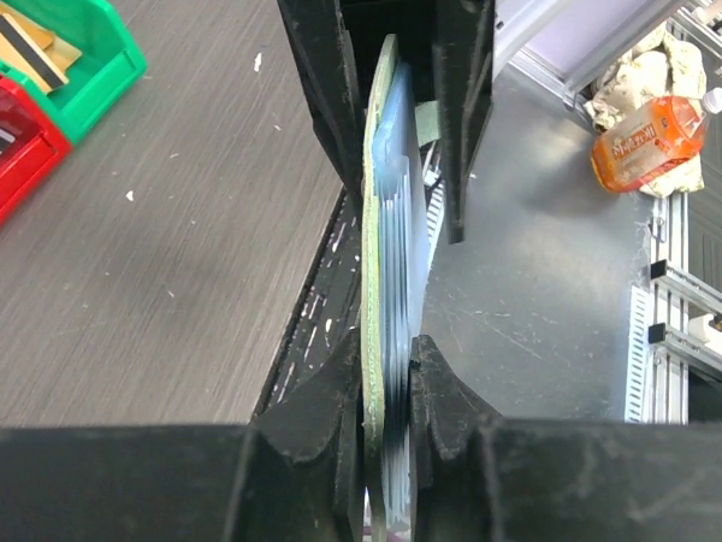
Which is the more faraway one, point column 633, row 219 or point column 333, row 177?
Point column 633, row 219 is farther.
Please report the distance between the lens and point column 63, row 382.
The depth is 44.8 cm.
Can you tell how far point column 102, row 261 is from the camera?
Roughly 49.2 cm from the viewpoint.
Find the real distance, not the image one, between point column 333, row 177 and point column 63, row 382.
Close to 34.7 cm.
I need to know: is point column 527, row 329 nearer the camera than point column 338, row 40 is? Return a boolean.
False
Estimate the camera's range to point column 454, row 325.
62.2 cm or so.
